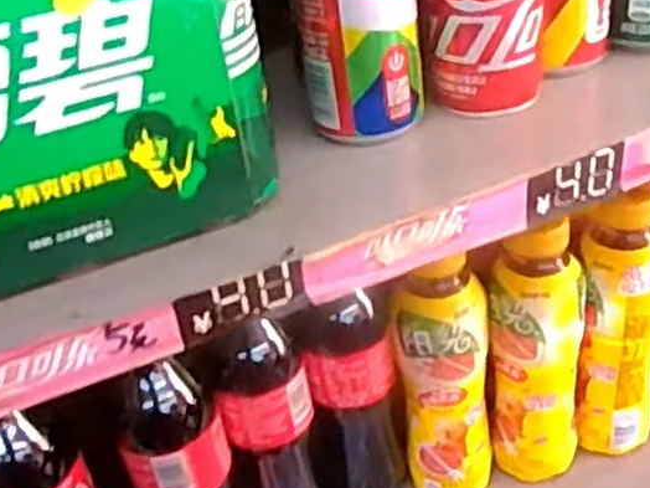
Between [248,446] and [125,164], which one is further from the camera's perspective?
[248,446]

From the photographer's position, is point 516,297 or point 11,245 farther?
point 516,297

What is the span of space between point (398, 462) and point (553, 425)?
0.379 feet

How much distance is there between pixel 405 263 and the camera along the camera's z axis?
1.236 ft

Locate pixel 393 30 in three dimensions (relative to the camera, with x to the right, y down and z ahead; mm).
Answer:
(32, -97, 397)

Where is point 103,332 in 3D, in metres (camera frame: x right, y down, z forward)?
(-0.084, 0.034, 0.330)

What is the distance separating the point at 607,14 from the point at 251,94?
20.8cm

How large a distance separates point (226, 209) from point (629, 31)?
250mm

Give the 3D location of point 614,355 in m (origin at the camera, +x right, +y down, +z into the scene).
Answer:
(0.202, 0.078, 0.584)

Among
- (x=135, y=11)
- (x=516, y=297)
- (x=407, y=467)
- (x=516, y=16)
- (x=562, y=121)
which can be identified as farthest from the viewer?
(x=407, y=467)

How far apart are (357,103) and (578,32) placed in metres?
0.131

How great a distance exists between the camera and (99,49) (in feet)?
1.038

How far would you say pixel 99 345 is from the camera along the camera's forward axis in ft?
1.090

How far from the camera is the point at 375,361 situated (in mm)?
545

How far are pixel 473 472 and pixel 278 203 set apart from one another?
31.1cm

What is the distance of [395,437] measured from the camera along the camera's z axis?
0.613m

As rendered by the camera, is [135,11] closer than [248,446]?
Yes

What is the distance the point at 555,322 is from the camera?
544mm

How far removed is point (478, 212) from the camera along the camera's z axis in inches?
15.05

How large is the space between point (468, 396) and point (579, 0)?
0.266 m

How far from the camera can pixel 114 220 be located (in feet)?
1.149

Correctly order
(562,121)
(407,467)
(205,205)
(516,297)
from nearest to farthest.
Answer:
(205,205) < (562,121) < (516,297) < (407,467)

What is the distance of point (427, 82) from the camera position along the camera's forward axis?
43.8 centimetres
